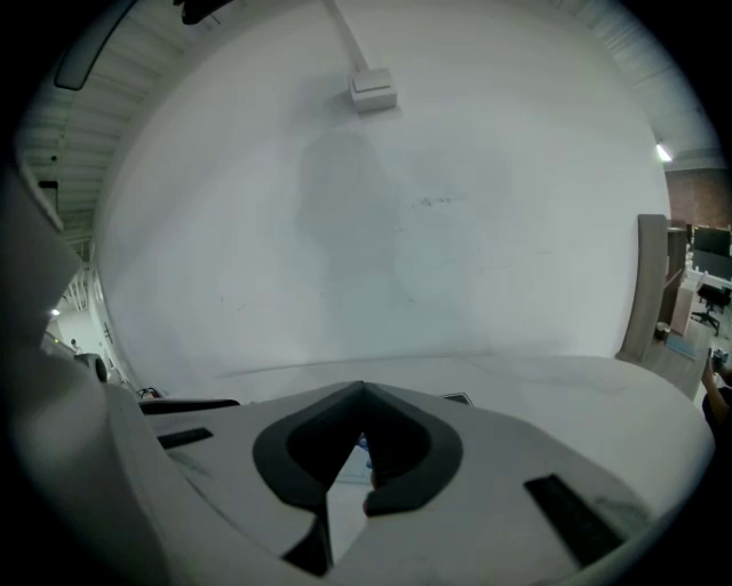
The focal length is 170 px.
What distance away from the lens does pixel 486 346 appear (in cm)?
33.4

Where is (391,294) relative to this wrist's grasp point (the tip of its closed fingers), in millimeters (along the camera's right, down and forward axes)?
(64, -48, 242)

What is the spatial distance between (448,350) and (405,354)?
9.8 centimetres

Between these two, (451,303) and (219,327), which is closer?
(451,303)

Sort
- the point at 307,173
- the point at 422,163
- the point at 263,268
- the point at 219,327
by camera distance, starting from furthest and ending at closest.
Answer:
1. the point at 219,327
2. the point at 263,268
3. the point at 307,173
4. the point at 422,163

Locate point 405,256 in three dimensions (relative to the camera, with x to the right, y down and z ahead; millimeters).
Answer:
(81, -69, 328)

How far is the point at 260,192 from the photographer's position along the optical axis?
32.9cm

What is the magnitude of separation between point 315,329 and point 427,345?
0.846 ft

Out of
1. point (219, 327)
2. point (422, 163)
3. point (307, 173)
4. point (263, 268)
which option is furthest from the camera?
point (219, 327)

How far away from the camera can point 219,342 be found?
0.441 metres

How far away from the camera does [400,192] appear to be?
0.980 feet

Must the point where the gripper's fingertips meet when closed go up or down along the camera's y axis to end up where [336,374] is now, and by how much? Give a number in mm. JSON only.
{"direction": "down", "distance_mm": 127}

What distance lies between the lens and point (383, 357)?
378mm

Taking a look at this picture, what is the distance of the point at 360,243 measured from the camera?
333 millimetres

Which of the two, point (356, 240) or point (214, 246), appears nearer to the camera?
point (356, 240)

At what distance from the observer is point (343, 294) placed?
363 mm

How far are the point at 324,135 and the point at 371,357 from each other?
1.645ft

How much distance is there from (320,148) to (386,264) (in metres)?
0.283

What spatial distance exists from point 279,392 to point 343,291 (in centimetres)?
26.3

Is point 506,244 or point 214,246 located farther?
point 214,246

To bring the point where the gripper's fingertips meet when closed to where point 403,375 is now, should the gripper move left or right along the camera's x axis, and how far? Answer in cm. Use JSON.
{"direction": "right", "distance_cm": 8.3}

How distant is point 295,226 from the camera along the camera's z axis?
0.341 m

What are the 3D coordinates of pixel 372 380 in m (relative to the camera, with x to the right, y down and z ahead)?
(0.016, 0.173, 0.315)

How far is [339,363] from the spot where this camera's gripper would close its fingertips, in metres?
0.310

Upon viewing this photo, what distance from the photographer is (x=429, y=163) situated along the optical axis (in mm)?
275

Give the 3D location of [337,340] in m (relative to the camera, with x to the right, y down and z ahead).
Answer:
(-0.060, 0.112, 0.387)

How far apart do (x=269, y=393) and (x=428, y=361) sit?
1.160ft
